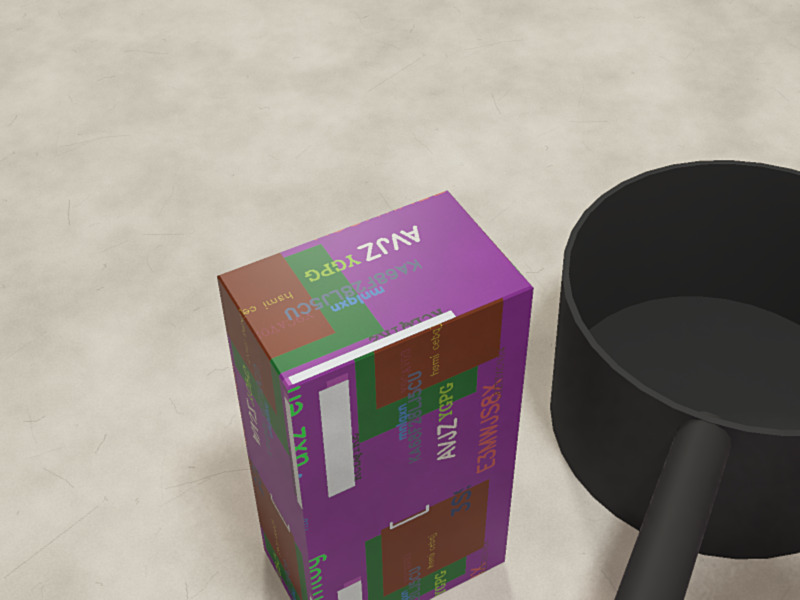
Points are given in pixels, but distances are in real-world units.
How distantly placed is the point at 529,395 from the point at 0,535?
0.264 m

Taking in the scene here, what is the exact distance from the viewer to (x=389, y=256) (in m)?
0.408

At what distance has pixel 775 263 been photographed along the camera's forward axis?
0.605 metres

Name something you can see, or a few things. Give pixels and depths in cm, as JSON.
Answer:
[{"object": "box", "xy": [382, 402], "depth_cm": 39.8}]

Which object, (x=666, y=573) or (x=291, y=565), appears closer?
(x=666, y=573)

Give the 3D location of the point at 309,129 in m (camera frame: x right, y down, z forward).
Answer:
(-0.058, -0.109, 0.747)

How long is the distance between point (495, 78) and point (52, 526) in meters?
0.417

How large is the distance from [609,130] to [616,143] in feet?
0.044

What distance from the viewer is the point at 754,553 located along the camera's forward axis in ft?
1.715

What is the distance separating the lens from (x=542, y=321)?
62.9 centimetres

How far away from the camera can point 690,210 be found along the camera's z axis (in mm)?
592

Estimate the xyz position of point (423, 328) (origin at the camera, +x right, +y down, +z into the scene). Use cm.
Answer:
(0.8, 0.9, 38.5)

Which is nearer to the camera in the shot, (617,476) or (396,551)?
(396,551)

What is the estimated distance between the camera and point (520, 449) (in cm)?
57.0

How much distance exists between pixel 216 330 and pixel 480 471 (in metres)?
0.217

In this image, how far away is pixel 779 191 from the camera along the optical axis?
576 mm

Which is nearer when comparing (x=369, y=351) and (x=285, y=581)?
(x=369, y=351)

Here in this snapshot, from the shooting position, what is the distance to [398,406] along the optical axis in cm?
40.4
